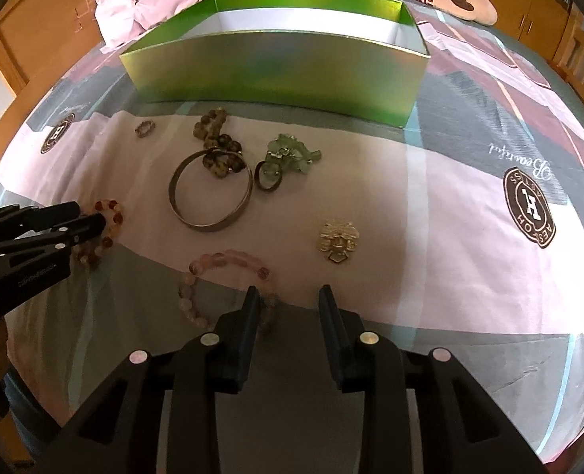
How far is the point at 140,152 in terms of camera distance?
179mm

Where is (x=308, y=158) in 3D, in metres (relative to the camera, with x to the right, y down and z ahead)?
(0.010, -0.050, 0.149)

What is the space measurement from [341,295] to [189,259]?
3.59 inches

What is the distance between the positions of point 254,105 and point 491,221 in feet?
0.712

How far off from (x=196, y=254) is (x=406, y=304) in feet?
0.415

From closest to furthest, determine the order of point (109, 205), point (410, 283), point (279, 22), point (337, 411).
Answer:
point (337, 411) → point (410, 283) → point (109, 205) → point (279, 22)

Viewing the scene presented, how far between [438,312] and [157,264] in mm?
175

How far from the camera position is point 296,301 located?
0.128 meters

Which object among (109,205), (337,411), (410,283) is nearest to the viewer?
(337,411)

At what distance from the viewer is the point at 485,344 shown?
0.108m

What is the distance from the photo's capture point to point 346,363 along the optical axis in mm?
71

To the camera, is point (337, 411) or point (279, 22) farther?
point (279, 22)

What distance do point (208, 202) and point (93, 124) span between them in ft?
0.740

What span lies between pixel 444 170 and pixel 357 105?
0.085 m

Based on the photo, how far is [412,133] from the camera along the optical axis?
0.562ft

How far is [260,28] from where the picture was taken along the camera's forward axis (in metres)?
0.264

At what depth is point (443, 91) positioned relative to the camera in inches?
7.78

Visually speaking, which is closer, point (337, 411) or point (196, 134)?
point (337, 411)

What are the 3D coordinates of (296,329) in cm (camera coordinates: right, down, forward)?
(0.2, 4.9, 12.3)

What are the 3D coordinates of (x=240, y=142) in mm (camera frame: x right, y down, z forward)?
(-39, -72, 173)

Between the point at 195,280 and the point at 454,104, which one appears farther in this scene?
the point at 454,104

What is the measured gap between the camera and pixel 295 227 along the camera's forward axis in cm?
14.5

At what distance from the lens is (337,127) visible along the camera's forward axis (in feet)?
0.574
